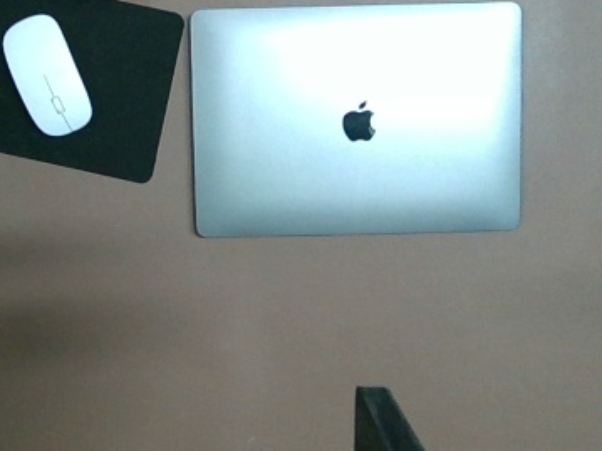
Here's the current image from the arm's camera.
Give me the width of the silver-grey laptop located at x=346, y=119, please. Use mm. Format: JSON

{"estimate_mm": 209}

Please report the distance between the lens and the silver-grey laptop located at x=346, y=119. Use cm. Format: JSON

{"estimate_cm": 60.3}

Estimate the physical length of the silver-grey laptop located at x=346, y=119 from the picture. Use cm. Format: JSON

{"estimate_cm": 30.3}

